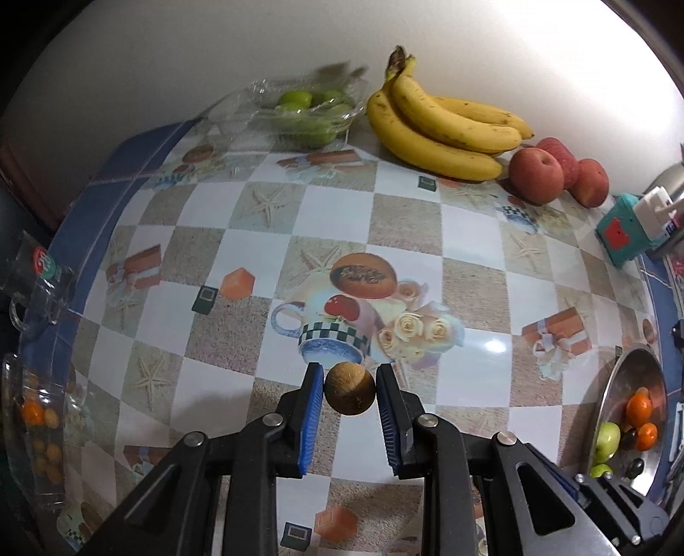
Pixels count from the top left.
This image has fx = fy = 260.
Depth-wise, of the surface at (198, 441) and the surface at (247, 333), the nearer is the surface at (198, 441).
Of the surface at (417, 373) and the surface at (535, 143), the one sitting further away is the surface at (535, 143).
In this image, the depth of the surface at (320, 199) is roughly 23.5 centimeters.
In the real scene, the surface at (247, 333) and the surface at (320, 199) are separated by 13.9 centimeters, point to point.
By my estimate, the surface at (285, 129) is 24.7 centimeters from the camera.
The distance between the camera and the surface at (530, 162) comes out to 21.2 centimeters.
